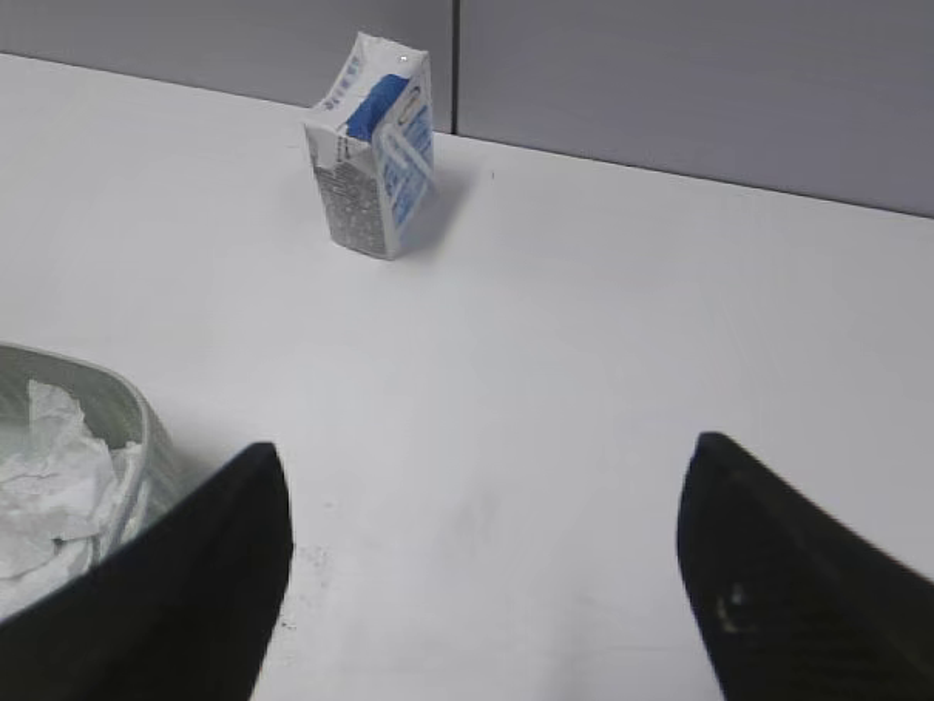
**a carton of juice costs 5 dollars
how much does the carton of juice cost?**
it costs 5 dollars.

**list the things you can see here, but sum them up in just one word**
objects

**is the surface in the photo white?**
yes, it's white

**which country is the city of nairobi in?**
nairobi is in kenya.

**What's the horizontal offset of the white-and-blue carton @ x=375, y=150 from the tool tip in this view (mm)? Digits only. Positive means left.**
+48

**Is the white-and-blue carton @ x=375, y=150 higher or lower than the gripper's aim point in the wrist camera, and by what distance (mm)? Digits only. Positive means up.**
+9

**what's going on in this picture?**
a gripper's two dark fingers are over a white surface, with a small carton standing near the back and a bin holding crumpled white paper on the left.

